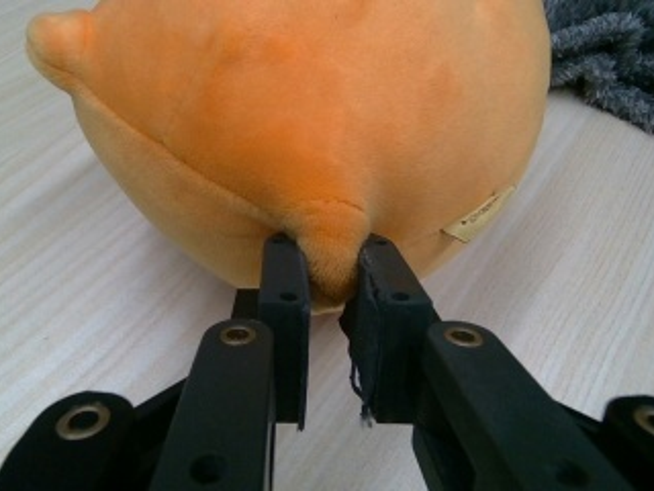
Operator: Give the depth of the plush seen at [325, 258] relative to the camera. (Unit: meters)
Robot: It's about 0.092 m away.
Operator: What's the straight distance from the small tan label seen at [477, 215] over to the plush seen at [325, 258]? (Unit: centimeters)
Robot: About 5.2 cm apart.
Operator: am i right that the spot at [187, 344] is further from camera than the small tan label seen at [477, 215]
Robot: Yep.
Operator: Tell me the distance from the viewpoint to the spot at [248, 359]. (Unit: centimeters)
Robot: Approximately 6.5 cm.
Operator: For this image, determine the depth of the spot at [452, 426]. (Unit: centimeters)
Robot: It's roughly 6.3 cm from the lens.
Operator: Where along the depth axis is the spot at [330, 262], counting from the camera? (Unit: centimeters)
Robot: Somewhere near 9.2 cm.
